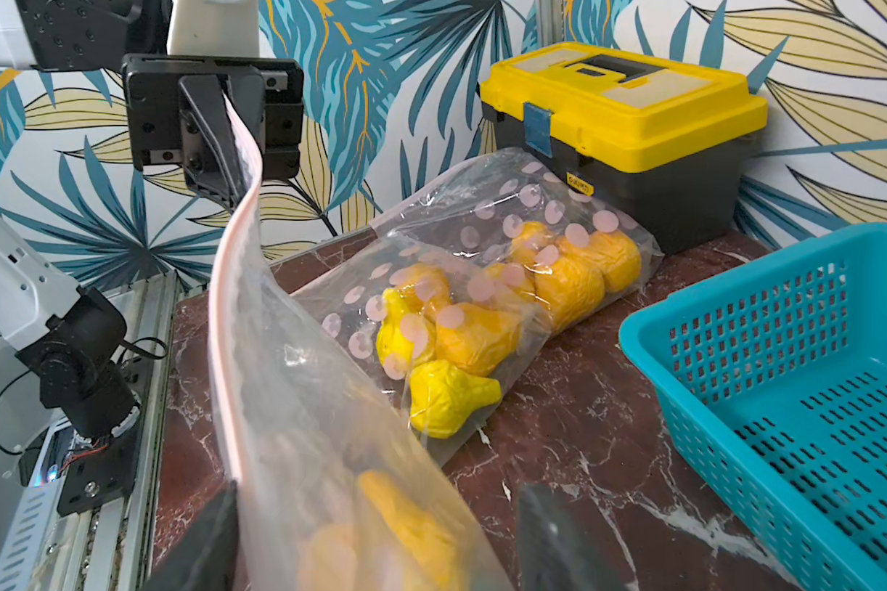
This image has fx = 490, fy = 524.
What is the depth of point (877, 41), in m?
0.43
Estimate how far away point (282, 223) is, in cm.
86.1
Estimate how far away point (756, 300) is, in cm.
39.1
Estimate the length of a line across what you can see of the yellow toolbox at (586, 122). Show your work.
Actual size ≈ 35.8 cm
Edge pixels: (482, 85), (739, 176)
Size in the image = √((739 − 482)² + (176 − 85)²) = 273 px
